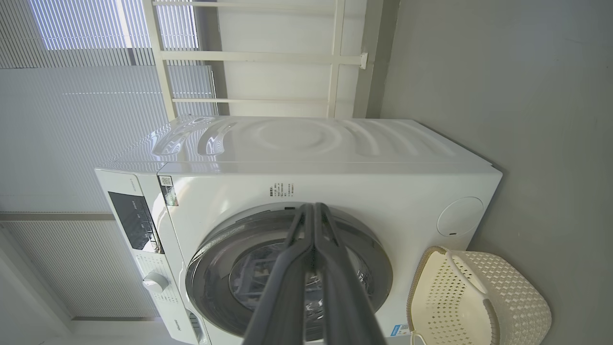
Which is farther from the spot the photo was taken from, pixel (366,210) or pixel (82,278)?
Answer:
pixel (82,278)
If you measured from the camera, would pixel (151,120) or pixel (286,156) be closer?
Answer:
pixel (286,156)
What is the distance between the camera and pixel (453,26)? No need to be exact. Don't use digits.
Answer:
sixty-five centimetres
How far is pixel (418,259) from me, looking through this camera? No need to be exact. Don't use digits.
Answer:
fifty-six centimetres
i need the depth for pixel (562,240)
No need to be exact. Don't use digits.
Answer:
thirty-seven centimetres
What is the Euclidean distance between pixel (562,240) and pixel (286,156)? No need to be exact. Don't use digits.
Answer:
forty-nine centimetres
